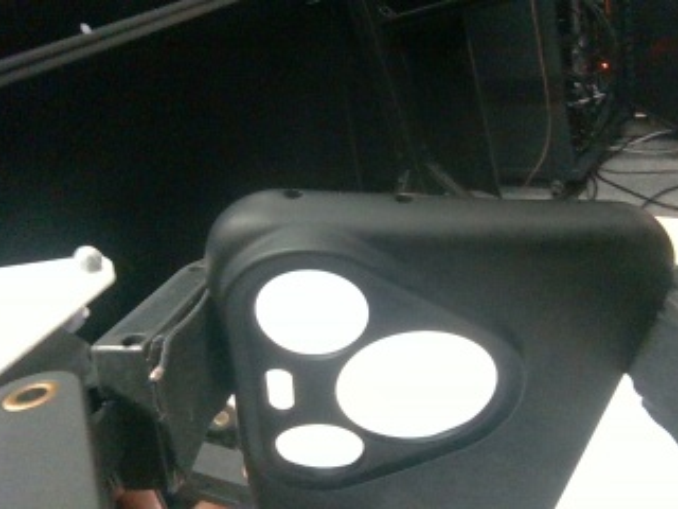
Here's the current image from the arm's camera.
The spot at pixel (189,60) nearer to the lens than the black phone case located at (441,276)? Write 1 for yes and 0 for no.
0
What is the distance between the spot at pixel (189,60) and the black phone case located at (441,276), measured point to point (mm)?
1165 millimeters
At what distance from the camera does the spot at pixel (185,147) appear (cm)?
110.6 centimeters
